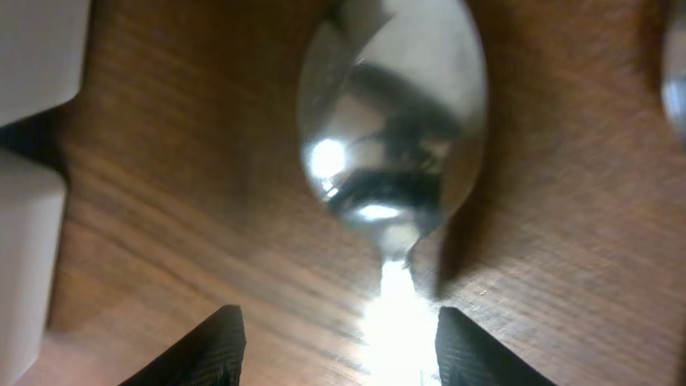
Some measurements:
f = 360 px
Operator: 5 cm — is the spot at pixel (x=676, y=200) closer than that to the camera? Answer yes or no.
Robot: No.
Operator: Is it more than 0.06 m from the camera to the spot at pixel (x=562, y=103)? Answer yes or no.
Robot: Yes.
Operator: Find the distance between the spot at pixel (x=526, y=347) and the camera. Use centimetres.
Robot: Roughly 10.6 cm.
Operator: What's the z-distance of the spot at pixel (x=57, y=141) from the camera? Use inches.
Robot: Roughly 4.4 in.
